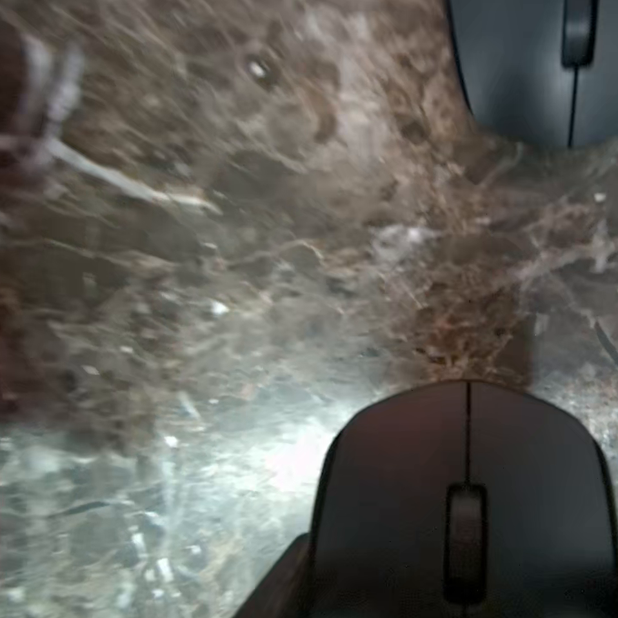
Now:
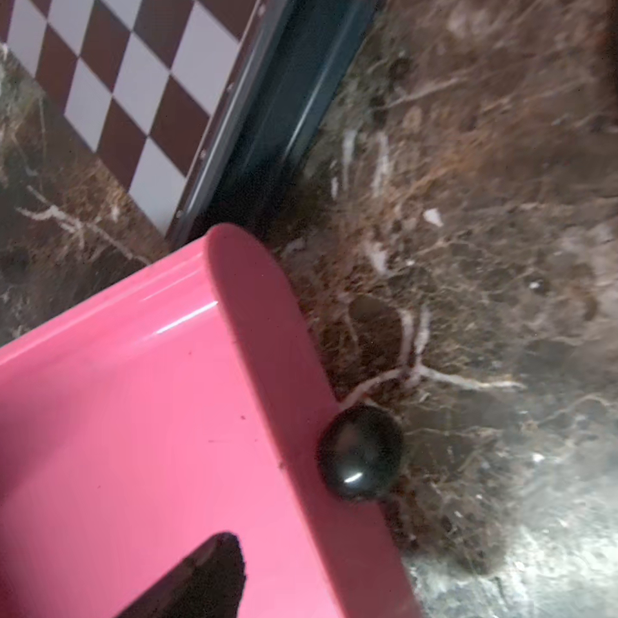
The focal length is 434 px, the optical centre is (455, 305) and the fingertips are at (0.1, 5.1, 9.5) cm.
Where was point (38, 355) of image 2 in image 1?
out of view
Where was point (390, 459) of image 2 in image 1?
out of view
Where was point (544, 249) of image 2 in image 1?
[282, 22]
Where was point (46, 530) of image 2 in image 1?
out of view
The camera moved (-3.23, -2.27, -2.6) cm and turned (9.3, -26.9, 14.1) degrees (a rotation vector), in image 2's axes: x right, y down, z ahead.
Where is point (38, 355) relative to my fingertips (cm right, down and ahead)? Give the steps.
Match in image 1: out of view, so can't triangulate
Estimated depth ≈ 16.5 cm
Right of the camera = (x - centre x) * depth / focal length = (38 - 455) * 16.5 / 434 = -15.9 cm
Down from the camera = (y - centre y) * depth / focal length = (355 - 305) * 16.5 / 434 = 1.9 cm
From the fingertips = (right, down, depth) - fingertips = (-15.9, 1.9, 16.5) - (0.1, 5.1, 9.5) = (-16.0, -3.2, 7.0) cm
Between the fingers? no
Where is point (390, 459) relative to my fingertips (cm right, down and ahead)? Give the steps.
Match in image 1: out of view, so can't triangulate
Estimated depth ≈ 14.8 cm
Right of the camera ≈ -2.2 cm
Down from the camera ≈ 4.9 cm
From the fingertips = (right, down, depth) - fingertips = (-2.2, 4.9, 14.8) - (0.1, 5.1, 9.5) = (-2.3, -0.2, 5.3) cm
Between the fingers? no
